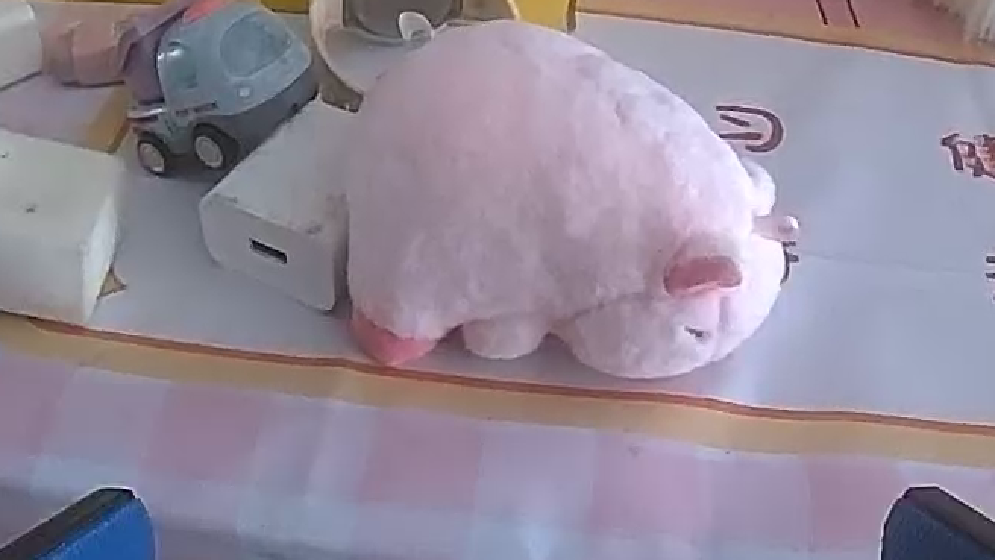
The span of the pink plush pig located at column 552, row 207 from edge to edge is 2.8 in.
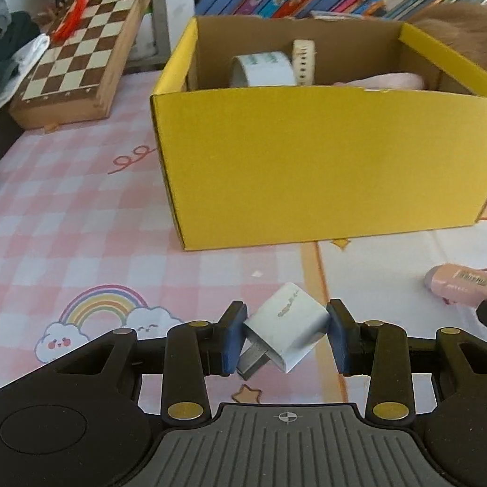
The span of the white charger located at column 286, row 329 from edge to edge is 1.0 in.
